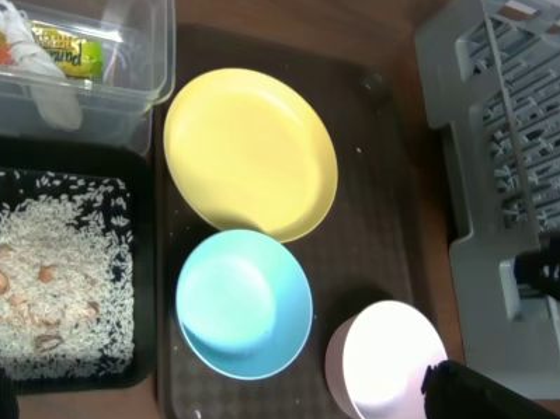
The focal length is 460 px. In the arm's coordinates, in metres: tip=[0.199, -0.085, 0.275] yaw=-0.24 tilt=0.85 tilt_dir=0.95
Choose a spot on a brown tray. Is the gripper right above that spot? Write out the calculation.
Brown tray: pixel (228, 414)
Where the gripper would land: (69, 379)
Gap right in the picture ≈ 0.130 m
Gap up in the picture ≈ -0.026 m
Picture right, in the arm's axes = (cos(yaw), sin(yaw)) = (cos(-0.24), sin(-0.24)) = (0.971, -0.238)
Picture up, in the arm's axes = (-sin(yaw), cos(yaw)) = (0.238, 0.971)
Move = gap right × picture right + gap up × picture up = 0.130 × (0.971, -0.238) + (-0.026) × (0.238, 0.971) = (0.120, -0.056) m
Target = tip + move = (0.199, -0.085) + (0.120, -0.056) = (0.319, -0.141) m
Length of the move = √(0.120² + (-0.056)²) = 0.132 m
Lined up (within 0.02 m)? 0.132 ≥ 0.02, so no
